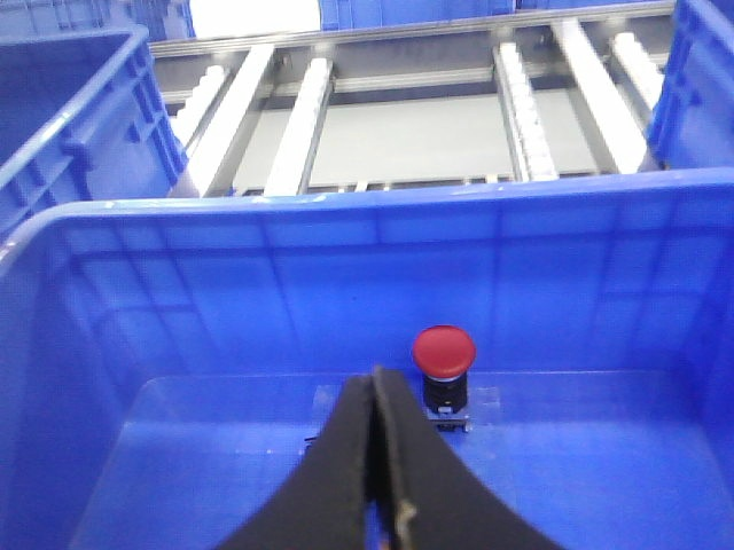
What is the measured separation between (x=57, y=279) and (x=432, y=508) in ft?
1.137

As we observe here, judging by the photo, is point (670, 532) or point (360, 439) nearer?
point (360, 439)

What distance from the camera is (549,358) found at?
15.78 inches

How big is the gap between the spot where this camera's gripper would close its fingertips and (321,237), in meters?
0.228

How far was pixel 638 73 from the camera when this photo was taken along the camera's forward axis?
0.799 meters

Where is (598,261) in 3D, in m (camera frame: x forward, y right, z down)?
(0.340, 0.140, 0.000)

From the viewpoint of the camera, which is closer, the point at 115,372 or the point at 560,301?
the point at 560,301

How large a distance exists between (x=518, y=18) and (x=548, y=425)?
0.762 meters

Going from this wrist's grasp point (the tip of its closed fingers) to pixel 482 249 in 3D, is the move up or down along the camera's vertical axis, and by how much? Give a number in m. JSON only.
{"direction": "up", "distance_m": 0.040}

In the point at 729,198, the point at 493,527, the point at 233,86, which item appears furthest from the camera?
the point at 233,86

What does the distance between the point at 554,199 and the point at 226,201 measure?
0.188m

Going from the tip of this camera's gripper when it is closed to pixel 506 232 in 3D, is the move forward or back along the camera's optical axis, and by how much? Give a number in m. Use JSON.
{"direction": "forward", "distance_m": 0.212}

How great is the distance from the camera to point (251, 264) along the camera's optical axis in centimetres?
35.7

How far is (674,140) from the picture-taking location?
549 millimetres

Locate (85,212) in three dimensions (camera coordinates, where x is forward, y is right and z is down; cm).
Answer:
(34.5, -16.9, -3.0)

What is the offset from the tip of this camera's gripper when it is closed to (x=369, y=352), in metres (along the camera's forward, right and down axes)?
(0.291, 0.002, 0.033)

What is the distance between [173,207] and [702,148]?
43.9 cm

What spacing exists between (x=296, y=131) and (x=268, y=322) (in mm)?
424

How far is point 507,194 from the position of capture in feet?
1.032

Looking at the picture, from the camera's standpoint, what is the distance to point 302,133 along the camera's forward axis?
0.752 meters

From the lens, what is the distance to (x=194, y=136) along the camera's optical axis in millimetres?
782

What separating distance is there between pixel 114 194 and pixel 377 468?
500 mm

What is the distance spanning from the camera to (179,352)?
422 mm

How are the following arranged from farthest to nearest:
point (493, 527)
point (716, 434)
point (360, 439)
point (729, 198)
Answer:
point (716, 434) > point (729, 198) > point (360, 439) > point (493, 527)

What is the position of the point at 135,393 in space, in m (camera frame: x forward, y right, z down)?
(0.431, -0.172, 0.100)

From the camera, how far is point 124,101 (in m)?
0.538
